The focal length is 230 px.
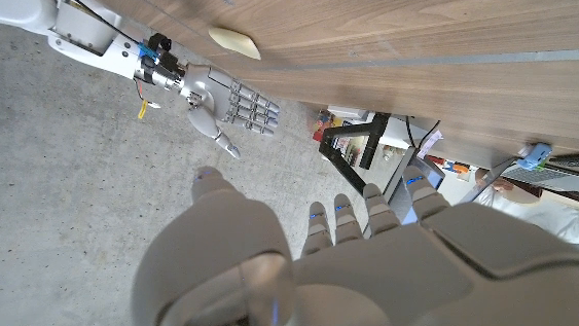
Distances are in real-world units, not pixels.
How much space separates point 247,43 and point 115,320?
3.418ft

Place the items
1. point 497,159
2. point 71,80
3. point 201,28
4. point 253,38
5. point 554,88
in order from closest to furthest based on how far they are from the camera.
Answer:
point 554,88 < point 253,38 < point 201,28 < point 71,80 < point 497,159

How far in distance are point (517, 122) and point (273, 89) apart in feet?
2.42

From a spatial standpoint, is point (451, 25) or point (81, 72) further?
point (81, 72)

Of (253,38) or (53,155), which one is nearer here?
(253,38)

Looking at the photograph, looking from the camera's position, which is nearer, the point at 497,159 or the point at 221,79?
the point at 221,79

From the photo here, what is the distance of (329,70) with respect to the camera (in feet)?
1.75

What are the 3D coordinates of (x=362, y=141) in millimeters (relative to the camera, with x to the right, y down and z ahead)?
(364, -95, 1134)

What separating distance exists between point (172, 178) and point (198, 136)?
181 millimetres

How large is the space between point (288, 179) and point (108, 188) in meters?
0.78

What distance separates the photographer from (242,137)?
1036mm

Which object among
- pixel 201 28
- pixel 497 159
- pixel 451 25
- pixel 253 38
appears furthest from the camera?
pixel 497 159

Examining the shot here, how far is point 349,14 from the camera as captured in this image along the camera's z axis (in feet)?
1.06

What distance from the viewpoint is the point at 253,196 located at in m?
1.15

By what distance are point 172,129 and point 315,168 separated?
2.630ft

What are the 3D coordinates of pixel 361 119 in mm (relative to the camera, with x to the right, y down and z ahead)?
(259, -140, 827)

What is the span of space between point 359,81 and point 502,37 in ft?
0.92

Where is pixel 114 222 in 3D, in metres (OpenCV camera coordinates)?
(-0.608, 0.193, 0.796)

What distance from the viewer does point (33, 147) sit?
2.110ft

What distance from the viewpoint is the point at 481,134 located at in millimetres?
554

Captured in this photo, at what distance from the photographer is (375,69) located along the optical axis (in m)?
0.44

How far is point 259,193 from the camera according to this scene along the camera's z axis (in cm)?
116.9

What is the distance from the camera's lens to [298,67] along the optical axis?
588mm
